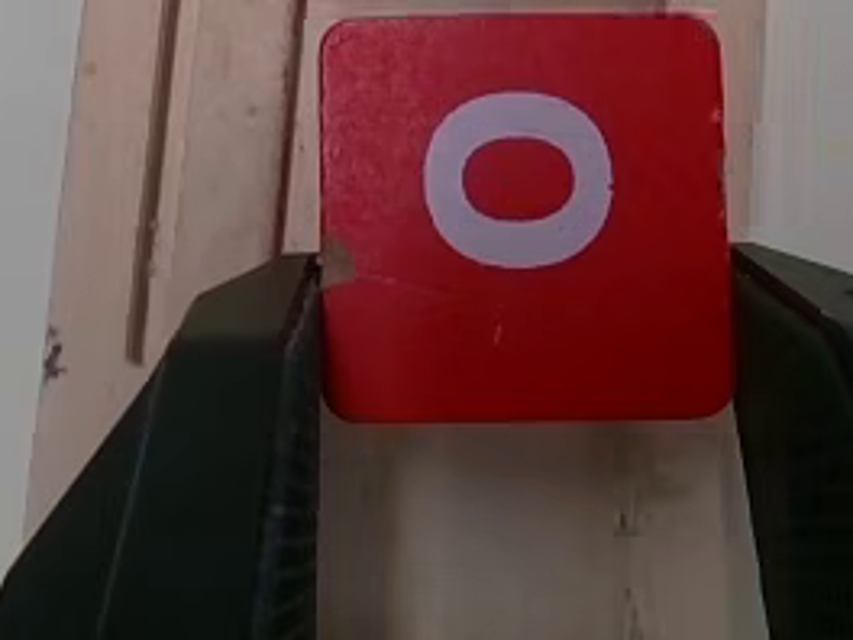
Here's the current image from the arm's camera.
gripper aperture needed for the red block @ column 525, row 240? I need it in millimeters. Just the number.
29

